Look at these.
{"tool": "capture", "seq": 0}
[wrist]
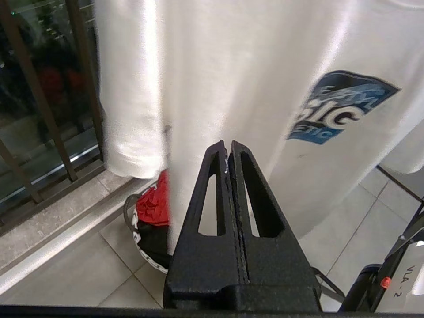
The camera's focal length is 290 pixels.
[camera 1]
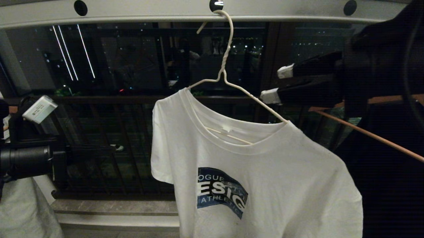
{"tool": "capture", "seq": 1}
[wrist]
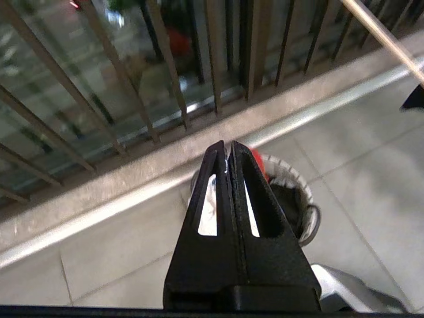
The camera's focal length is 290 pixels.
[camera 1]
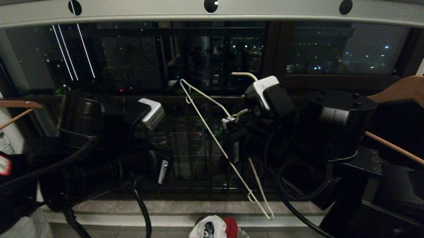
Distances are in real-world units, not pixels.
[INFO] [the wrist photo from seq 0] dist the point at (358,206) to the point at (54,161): 1493mm.
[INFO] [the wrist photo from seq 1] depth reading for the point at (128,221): 1294mm.
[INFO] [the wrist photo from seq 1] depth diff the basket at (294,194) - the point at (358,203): -263mm.
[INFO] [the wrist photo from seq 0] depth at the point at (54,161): 894mm.
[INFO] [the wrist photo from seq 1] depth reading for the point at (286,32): 868mm.
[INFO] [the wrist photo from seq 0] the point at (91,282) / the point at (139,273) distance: 191mm.
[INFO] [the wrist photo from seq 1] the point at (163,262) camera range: 1216mm.
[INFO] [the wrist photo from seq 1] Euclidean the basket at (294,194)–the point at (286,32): 532mm.
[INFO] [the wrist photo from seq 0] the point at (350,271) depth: 1366mm.
